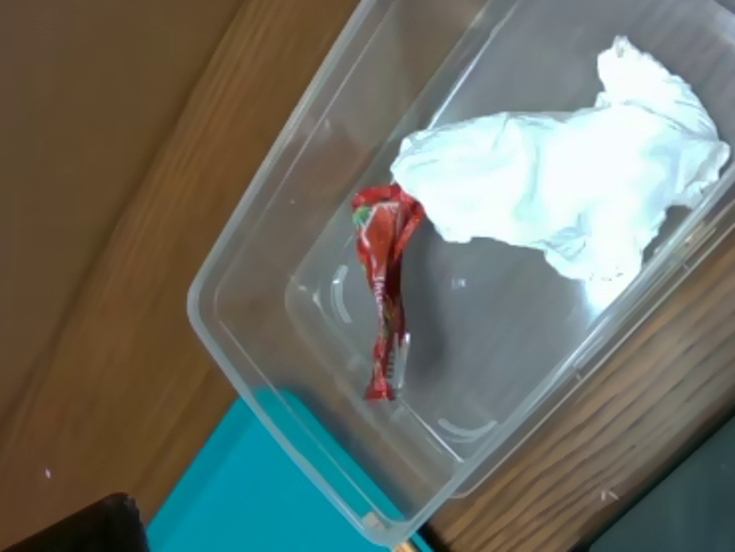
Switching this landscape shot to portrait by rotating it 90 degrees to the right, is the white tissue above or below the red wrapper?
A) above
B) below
B

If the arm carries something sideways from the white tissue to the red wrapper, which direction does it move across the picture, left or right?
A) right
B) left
B

